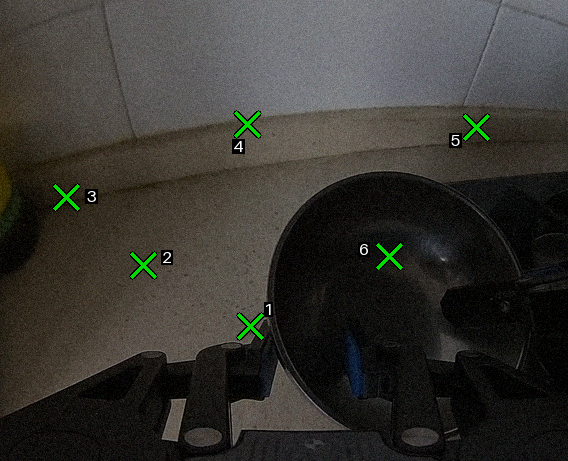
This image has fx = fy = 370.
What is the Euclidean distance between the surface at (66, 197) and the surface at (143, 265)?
117 millimetres.

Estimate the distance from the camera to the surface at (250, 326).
233 millimetres.

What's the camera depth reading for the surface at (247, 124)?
301 millimetres.

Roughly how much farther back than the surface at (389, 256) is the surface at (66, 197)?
132 millimetres.

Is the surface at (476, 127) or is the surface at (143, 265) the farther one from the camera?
The surface at (476, 127).

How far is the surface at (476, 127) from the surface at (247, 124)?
239 millimetres.

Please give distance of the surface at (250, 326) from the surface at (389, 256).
111 millimetres.

